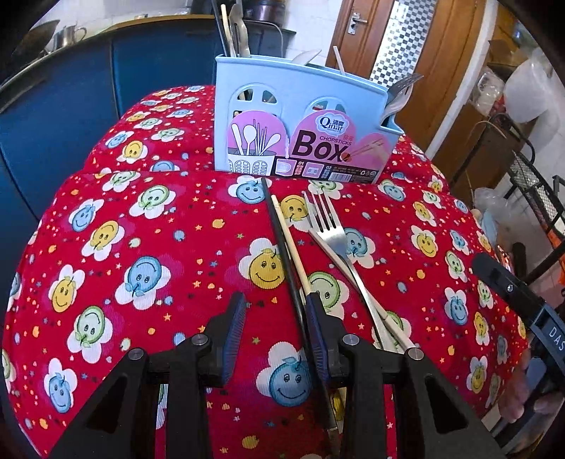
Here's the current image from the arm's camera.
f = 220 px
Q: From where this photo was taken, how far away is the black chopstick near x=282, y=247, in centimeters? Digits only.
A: 15.2
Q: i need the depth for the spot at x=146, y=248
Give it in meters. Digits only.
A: 0.135
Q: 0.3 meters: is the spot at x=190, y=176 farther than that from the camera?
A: No
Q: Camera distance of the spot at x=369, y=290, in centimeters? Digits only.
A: 14.4
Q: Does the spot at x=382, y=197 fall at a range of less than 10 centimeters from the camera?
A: No
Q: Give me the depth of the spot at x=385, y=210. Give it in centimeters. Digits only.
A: 19.9
